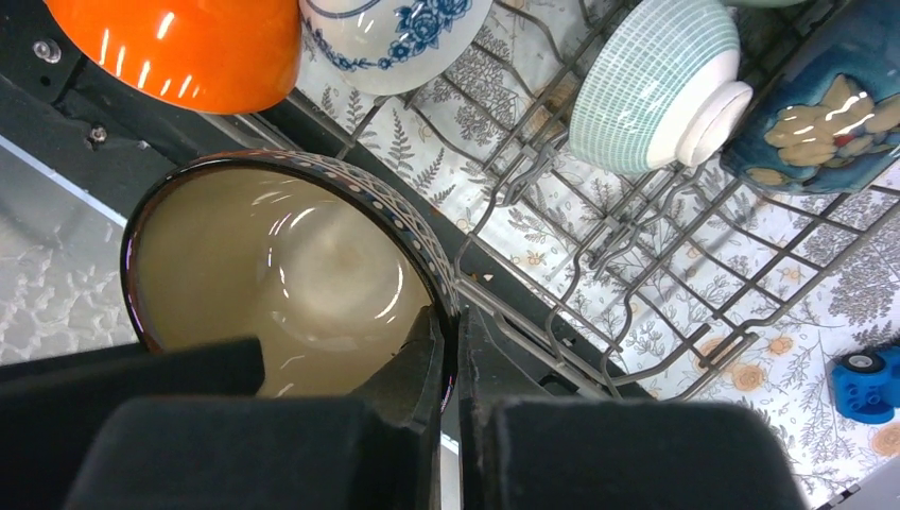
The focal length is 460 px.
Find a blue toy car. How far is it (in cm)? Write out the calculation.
Pixel: (867, 371)
Edge pixels: (865, 353), (865, 422)
Apparent size = 422 - 353 = 69 px
Real size: about 6.1 cm
Distance from the camera = focal length * real size / apparent size = 460 * 6.1 / 69 = 40.7 cm
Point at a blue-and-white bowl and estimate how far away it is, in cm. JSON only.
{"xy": [392, 41], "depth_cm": 22.4}
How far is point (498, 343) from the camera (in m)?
0.387
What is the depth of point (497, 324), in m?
0.373
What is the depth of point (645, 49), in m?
0.226
